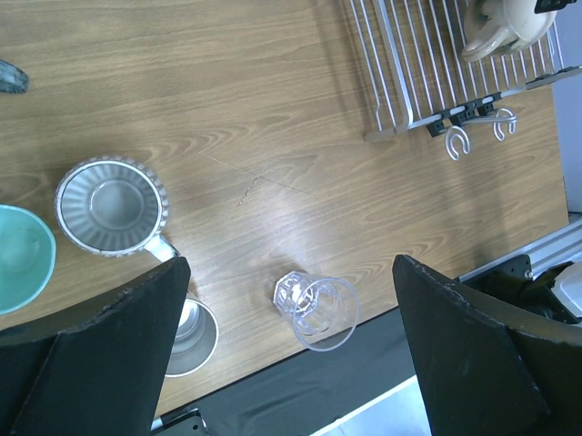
Query: Of the two, the spot at pixel (399, 28) and the spot at pixel (416, 314), which one is farther back?
Result: The spot at pixel (399, 28)
Query: Measure how far the spot at pixel (399, 28) and the spot at pixel (329, 351) are from each other. Use mm. Roughly is fine.
Result: 474 millimetres
Query: Identify the one closer to the camera: the spot at pixel (331, 40) or the spot at pixel (160, 155).
Result: The spot at pixel (160, 155)
Query: I need to know which is nearer the camera, the spot at pixel (558, 22) or the spot at pixel (329, 351).
Result: The spot at pixel (329, 351)
Query: camera to the spot at pixel (313, 164) distance pls
Use mm. Roughly is fine.
Result: 477 millimetres
Query: Distance from the spot at pixel (160, 155) to the spot at pixel (558, 22) in mm? Roughly is fine.
Result: 714 millimetres
Query: what's the real distance the spot at pixel (416, 314) to the spot at pixel (331, 40)
Use mm. Roughly is fine.
Result: 447 millimetres
